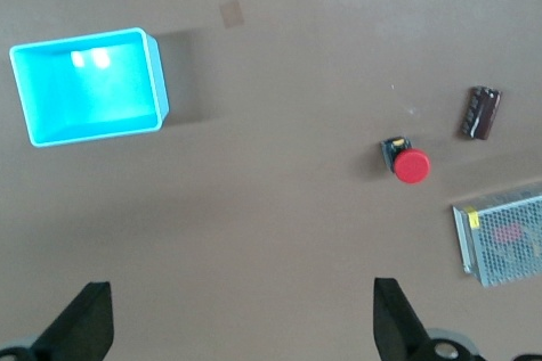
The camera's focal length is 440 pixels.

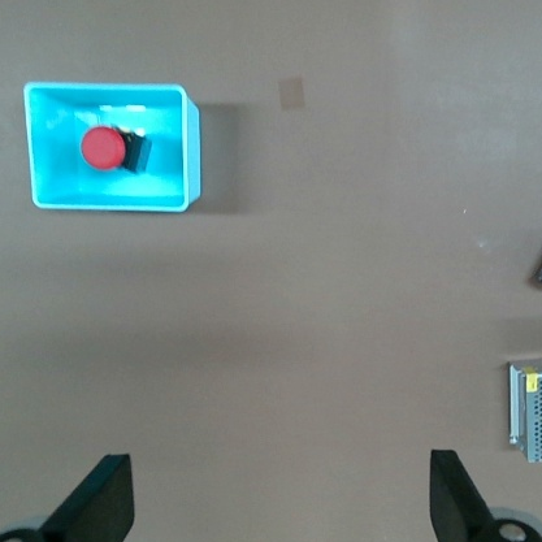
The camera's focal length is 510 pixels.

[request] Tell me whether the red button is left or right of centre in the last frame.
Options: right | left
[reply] left
